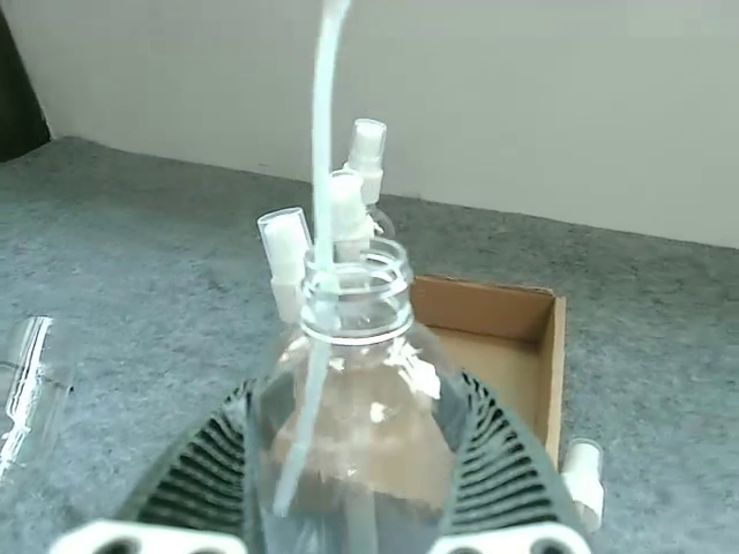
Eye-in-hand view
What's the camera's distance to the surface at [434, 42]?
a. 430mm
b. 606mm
a.
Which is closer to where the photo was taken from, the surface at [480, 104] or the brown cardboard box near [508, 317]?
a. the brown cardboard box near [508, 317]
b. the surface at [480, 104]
a.
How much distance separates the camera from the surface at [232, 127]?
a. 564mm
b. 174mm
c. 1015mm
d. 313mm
a.
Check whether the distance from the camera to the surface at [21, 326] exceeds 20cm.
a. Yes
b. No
a.
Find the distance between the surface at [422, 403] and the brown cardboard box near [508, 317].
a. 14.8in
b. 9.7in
b.
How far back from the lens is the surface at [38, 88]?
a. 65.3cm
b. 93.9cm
a.
